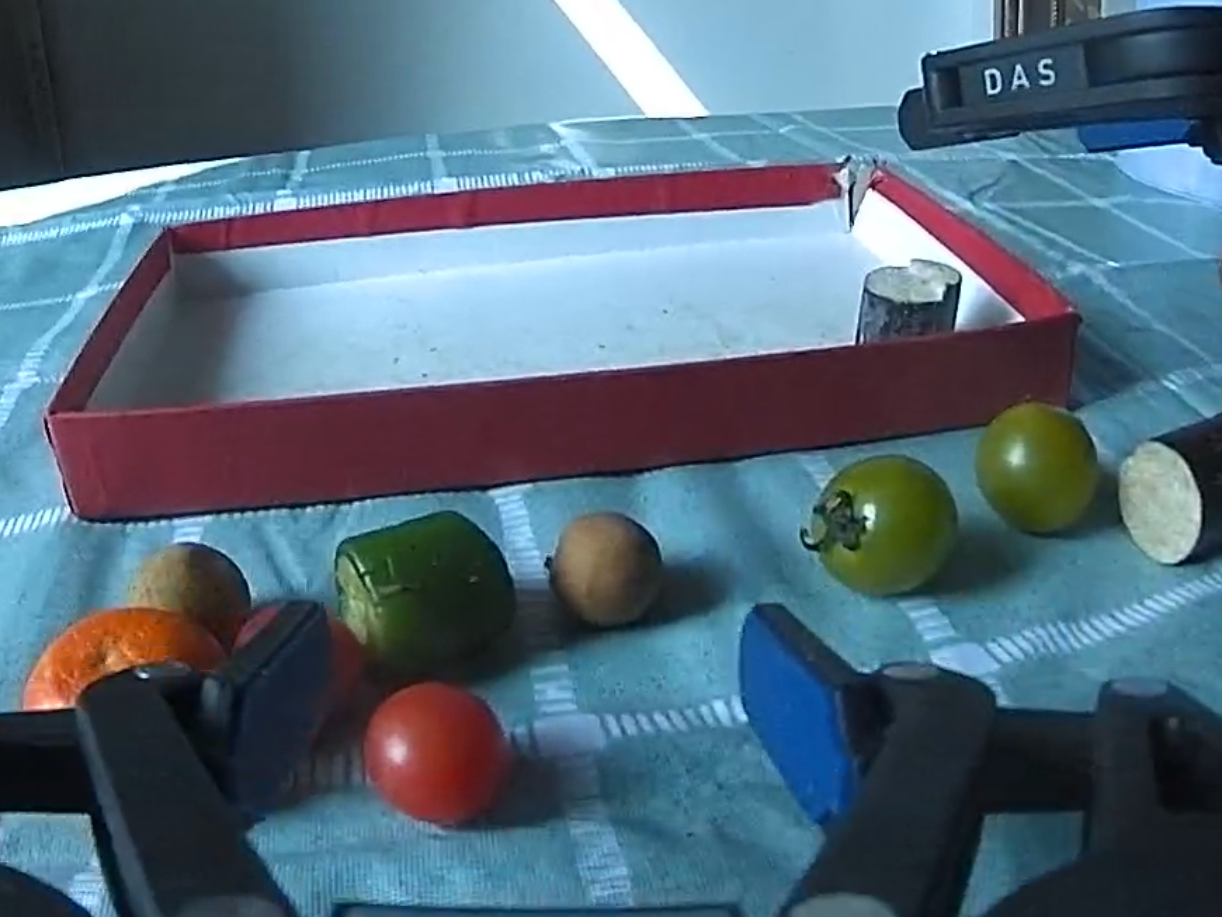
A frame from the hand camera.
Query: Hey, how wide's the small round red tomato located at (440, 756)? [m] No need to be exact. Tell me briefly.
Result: Just about 0.03 m.
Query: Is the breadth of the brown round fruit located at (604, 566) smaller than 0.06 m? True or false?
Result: True.
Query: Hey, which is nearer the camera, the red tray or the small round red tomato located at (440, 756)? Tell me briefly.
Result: The small round red tomato, by the look of it.
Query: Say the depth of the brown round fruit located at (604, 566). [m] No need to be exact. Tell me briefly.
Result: 0.23 m, roughly.
